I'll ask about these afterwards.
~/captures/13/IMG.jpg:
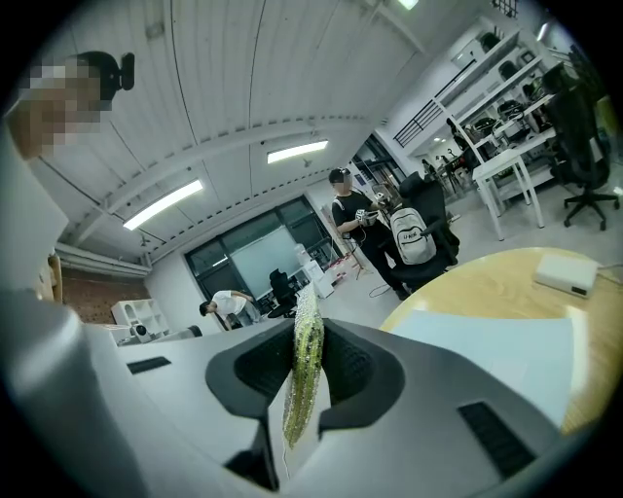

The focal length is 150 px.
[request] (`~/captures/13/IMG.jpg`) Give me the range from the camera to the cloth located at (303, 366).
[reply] approx. 0.08m
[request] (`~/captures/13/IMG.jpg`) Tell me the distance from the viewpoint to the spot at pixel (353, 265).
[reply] approx. 3.52m
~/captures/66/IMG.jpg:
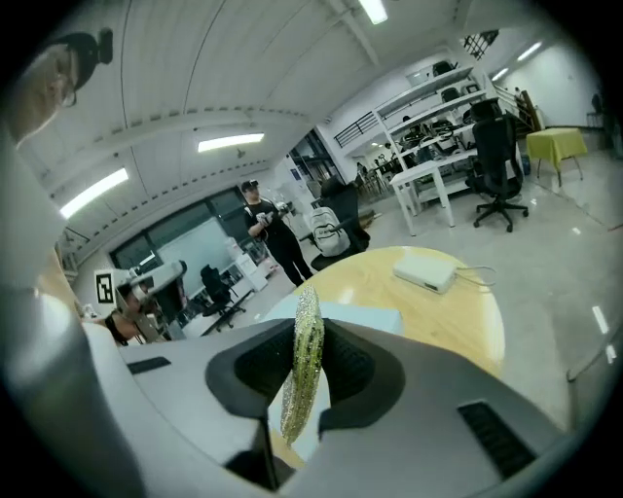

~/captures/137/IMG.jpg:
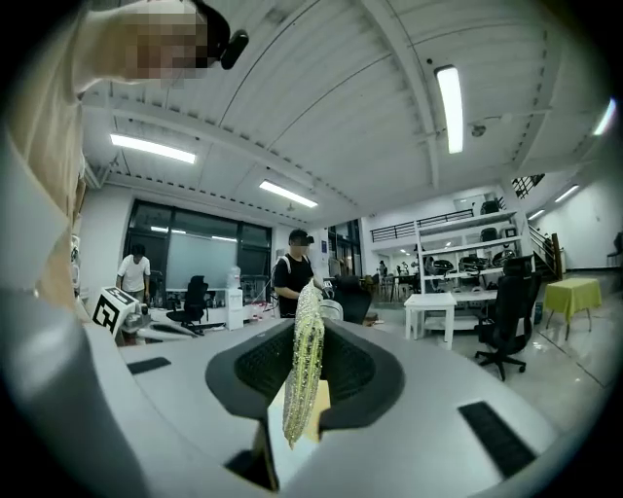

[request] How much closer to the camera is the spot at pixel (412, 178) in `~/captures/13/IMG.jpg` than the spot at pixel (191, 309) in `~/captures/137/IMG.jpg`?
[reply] 1.07m
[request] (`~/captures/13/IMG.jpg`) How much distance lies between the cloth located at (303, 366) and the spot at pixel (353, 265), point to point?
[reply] approx. 3.64m
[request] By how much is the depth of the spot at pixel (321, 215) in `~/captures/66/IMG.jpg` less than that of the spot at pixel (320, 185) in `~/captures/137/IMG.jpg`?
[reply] 1.42m
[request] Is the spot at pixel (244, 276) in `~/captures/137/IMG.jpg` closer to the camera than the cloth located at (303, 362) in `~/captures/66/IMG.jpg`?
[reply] no
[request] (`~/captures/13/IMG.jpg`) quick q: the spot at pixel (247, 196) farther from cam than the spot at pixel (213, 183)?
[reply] yes
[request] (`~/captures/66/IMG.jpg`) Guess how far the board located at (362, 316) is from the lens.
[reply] approx. 0.24m
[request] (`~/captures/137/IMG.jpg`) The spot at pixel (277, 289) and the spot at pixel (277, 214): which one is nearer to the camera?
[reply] the spot at pixel (277, 289)
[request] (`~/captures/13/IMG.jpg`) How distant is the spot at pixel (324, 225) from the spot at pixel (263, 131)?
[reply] approx. 3.14m
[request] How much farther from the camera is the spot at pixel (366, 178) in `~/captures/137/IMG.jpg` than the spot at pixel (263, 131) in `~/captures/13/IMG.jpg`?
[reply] 0.90m
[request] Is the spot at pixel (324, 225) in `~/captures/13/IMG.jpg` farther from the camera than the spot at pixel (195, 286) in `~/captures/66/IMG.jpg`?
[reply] yes
